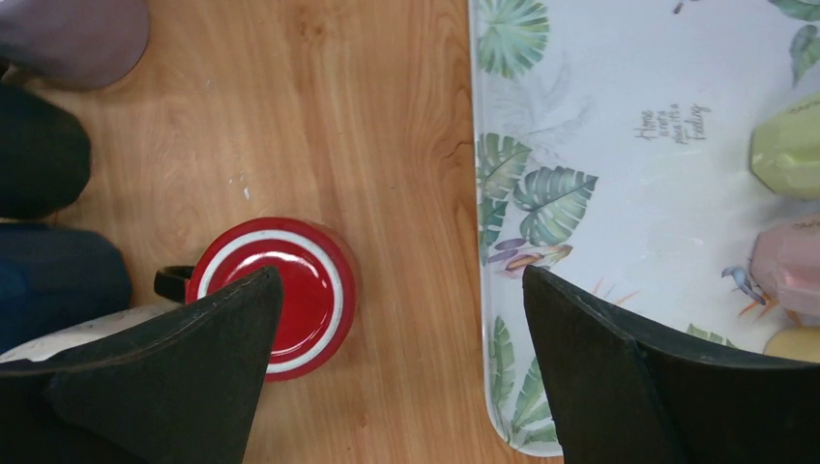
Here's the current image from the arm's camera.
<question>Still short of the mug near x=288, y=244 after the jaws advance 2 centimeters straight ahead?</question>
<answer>yes</answer>
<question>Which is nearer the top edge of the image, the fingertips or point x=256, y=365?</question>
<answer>The fingertips are nearer the top of the image than point x=256, y=365.</answer>
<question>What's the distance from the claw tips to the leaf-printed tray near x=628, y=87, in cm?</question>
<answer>26.8 centimeters from the fingertips.</answer>
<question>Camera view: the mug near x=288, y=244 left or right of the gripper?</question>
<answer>The answer is left.</answer>
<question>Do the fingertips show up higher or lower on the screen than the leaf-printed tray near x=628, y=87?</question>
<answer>The fingertips are lower in the image.</answer>
